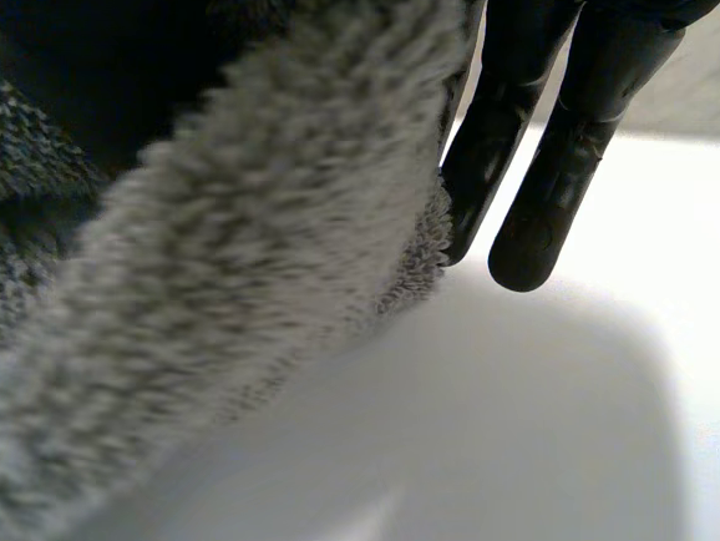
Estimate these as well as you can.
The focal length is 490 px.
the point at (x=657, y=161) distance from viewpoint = 0.366 m
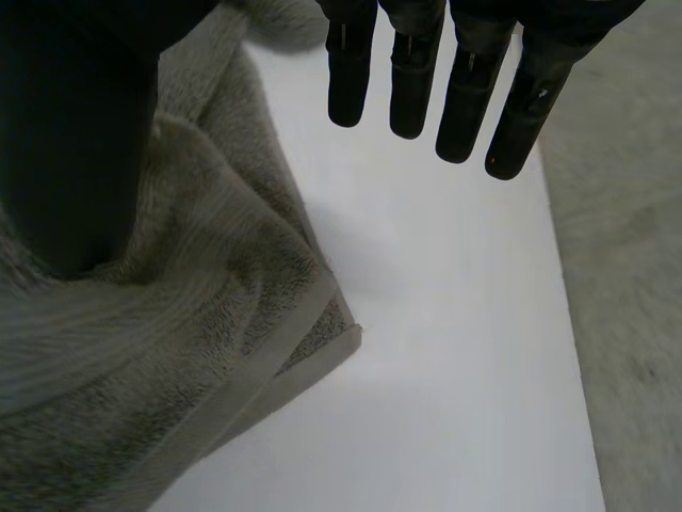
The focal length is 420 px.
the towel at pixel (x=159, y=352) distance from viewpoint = 0.197 m
